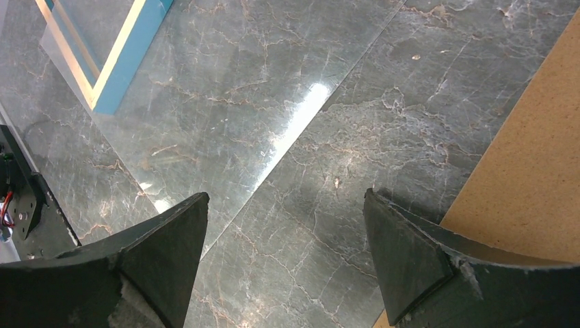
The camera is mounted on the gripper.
### What's the lateral misalignment of the hardboard at (x=514, y=211) relative to the jaws (cm)? Round it. Reply in plain English.
9 centimeters right to line up with the hardboard at (x=514, y=211).

